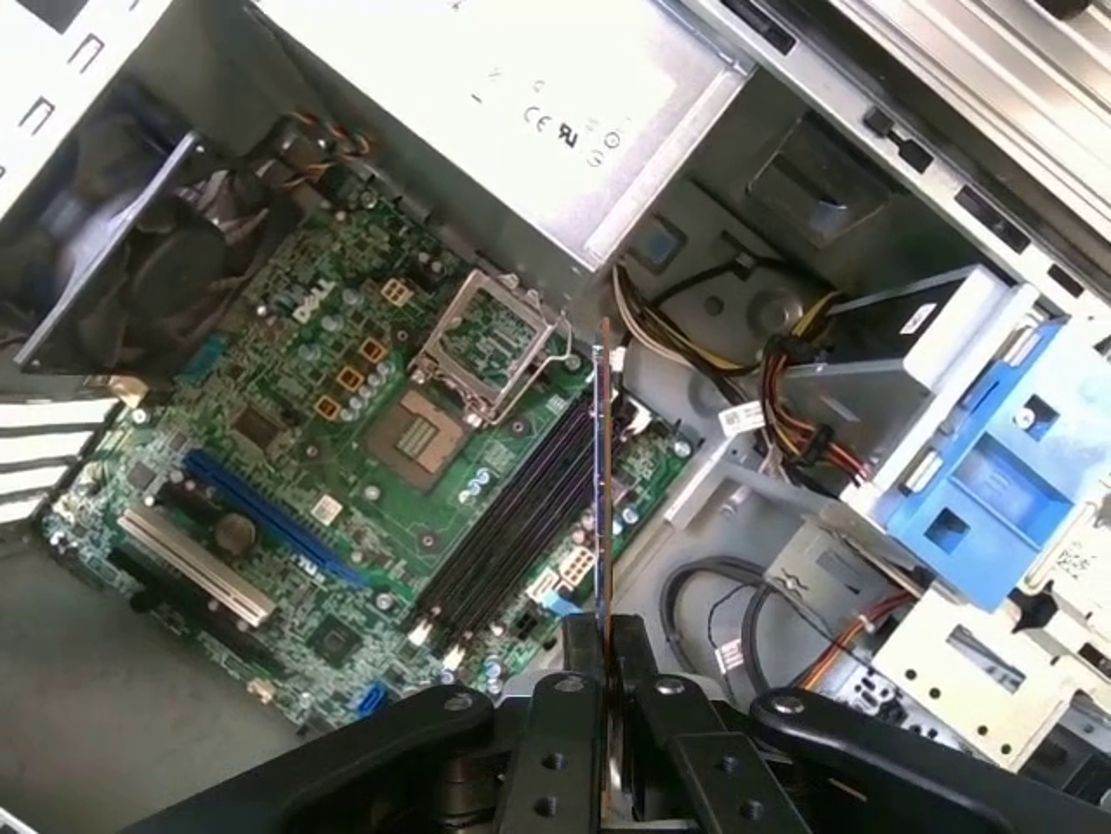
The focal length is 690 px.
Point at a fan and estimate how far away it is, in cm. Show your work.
Pixel: (132, 244)
Edge pixels: (37, 371), (203, 149)
Size in pixels = sqrt((203 - 37)**2 + (371 - 149)**2) = 277 px
Real size ~ 8.7 cm
Depth = focal length * real size / size in pixels = 690 * 8.7 / 277 = 21.7 cm
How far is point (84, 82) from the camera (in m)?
0.187
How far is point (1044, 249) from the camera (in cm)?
20.4
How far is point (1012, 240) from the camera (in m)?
0.204
